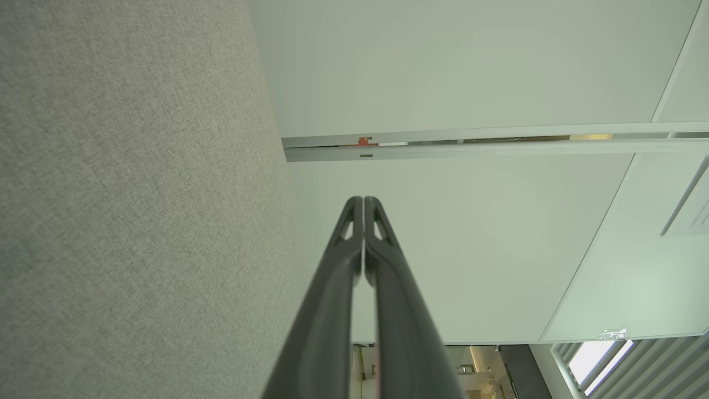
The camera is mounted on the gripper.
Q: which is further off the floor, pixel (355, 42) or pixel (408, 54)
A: pixel (408, 54)
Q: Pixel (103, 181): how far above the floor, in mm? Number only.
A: 0
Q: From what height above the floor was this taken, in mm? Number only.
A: 152
